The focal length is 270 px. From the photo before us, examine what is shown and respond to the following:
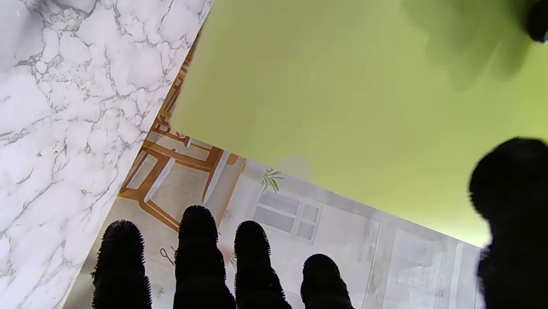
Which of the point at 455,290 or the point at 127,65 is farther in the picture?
the point at 455,290

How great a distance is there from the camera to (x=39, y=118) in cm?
21.0

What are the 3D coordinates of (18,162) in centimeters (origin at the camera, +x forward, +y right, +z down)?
(20.5, -20.3, 0.7)

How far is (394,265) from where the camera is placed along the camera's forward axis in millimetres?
634

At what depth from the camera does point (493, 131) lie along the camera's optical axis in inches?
9.16

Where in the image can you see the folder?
[350, 80]

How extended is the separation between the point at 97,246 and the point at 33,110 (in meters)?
0.41

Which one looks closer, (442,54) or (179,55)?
(442,54)

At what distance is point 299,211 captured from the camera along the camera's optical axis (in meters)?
0.65

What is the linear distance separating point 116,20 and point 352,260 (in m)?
0.62

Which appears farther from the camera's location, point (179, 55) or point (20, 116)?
point (179, 55)

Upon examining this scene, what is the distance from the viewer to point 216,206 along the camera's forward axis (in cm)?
64.3

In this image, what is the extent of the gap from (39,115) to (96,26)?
0.09m

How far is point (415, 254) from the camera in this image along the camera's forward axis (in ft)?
2.13

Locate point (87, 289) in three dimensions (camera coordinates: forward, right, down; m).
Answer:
(0.463, -0.335, 0.242)

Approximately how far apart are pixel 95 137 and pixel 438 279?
0.75 metres

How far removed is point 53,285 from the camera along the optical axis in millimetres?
331

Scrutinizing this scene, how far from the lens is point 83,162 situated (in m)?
0.30
